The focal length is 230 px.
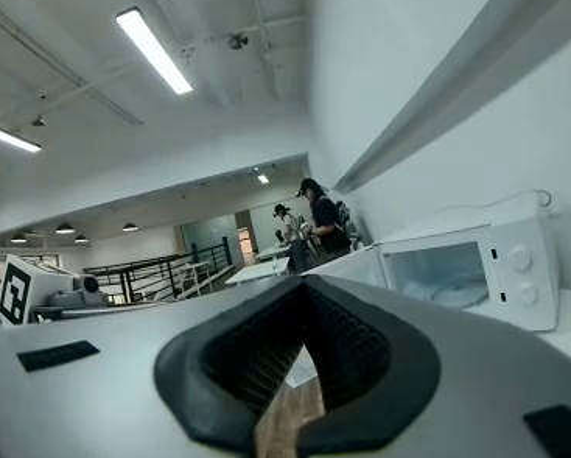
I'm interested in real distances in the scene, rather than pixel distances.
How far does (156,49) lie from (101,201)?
3.124 meters

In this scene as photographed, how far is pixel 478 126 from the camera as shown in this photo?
0.610 m

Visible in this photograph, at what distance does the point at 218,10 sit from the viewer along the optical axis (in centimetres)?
159.4

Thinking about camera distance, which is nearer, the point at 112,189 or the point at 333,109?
the point at 333,109

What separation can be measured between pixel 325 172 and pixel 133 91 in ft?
9.951

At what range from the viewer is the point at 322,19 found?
1.304 meters

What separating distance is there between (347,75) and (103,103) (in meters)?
3.406

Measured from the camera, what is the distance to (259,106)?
3.344 m

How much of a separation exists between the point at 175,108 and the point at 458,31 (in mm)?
3923

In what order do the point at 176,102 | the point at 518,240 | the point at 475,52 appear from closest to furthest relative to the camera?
the point at 518,240
the point at 475,52
the point at 176,102

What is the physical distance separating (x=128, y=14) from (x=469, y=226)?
227.7 centimetres

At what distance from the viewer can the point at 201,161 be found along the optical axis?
349.1 centimetres

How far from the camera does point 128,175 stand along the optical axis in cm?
354.3

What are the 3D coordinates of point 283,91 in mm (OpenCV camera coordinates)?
(-59, -2069, 3152)

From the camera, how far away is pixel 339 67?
1356 mm

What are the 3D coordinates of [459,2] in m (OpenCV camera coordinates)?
(0.431, -0.531, 0.305)

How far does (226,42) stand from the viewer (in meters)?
2.042

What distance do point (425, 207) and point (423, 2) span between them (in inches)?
41.17

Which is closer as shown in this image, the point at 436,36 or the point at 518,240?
the point at 518,240

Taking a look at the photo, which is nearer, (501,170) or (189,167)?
(501,170)

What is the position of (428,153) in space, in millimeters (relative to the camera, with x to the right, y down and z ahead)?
(705, -342, 983)

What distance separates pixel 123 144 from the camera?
11.352 feet

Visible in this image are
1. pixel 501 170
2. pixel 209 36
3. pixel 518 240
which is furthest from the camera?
pixel 209 36
